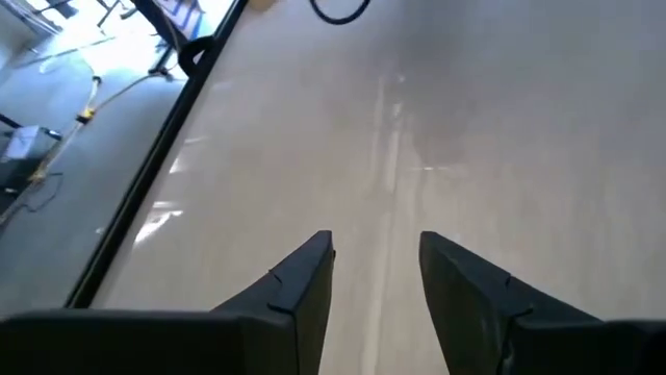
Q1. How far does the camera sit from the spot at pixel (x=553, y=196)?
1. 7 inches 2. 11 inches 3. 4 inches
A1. 2

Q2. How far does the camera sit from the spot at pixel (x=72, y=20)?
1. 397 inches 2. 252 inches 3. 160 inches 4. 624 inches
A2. 3

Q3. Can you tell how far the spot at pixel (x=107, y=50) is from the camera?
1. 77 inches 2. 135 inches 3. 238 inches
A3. 2

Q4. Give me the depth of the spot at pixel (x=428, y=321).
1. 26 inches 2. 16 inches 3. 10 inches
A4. 3

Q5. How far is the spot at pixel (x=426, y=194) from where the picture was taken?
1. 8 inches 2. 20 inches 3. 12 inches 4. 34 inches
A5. 3

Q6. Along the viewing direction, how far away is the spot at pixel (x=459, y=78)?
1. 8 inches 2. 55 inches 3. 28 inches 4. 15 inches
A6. 4

